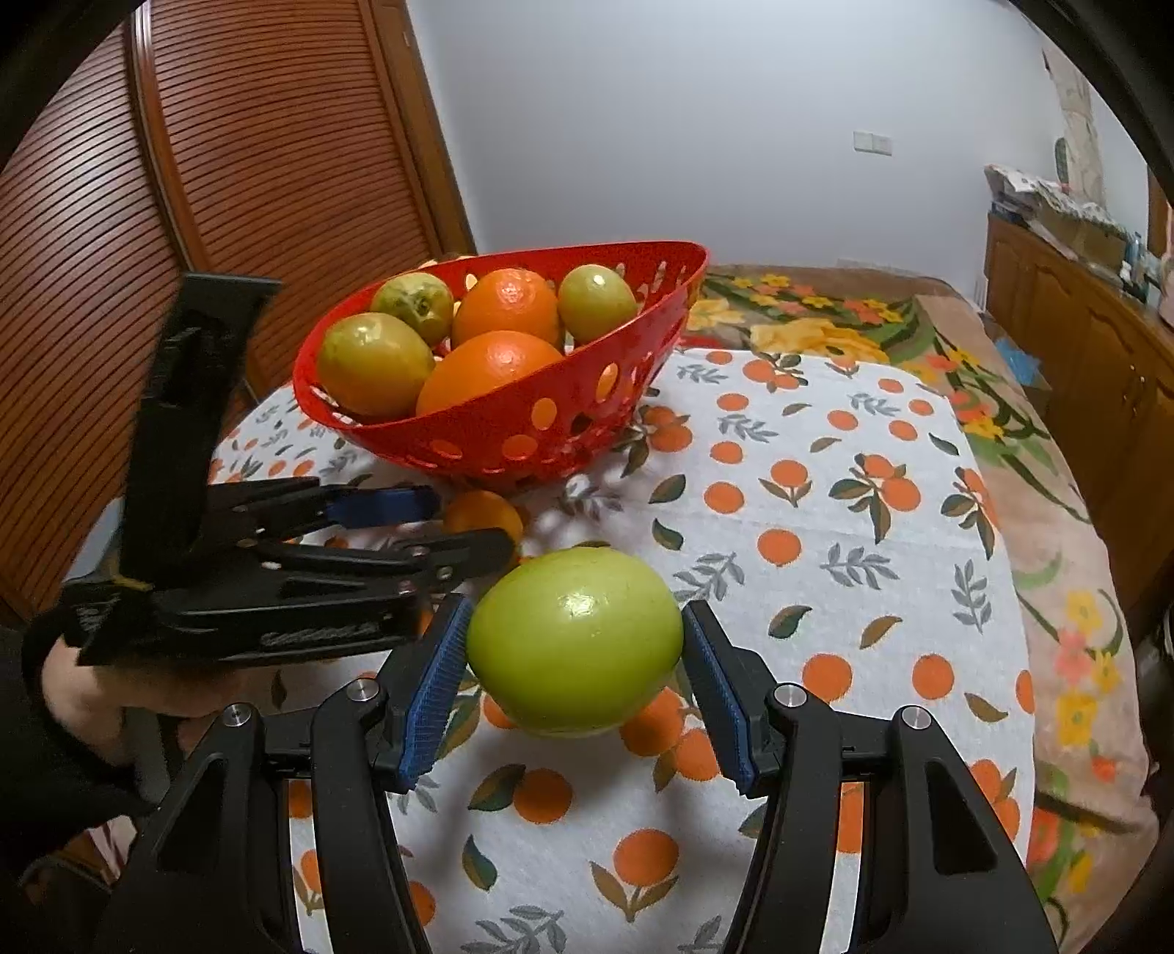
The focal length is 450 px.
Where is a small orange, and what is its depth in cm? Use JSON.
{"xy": [485, 514], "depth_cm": 20.3}
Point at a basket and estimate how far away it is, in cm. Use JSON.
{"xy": [513, 440], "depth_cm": 18.0}
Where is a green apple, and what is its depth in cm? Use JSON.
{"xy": [577, 641], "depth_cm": 9.9}
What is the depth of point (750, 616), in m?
0.172
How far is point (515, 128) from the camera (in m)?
1.623
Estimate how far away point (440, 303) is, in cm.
25.9
